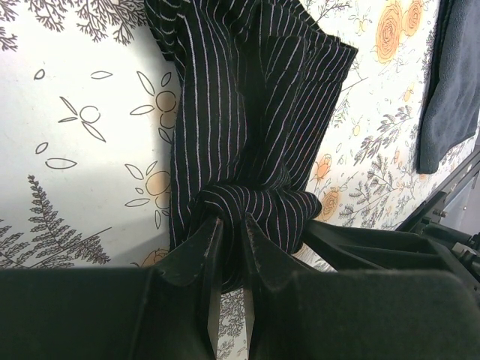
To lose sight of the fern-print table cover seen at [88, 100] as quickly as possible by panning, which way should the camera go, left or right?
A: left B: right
B: right
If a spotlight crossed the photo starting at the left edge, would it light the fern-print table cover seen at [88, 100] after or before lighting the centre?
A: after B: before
B: before
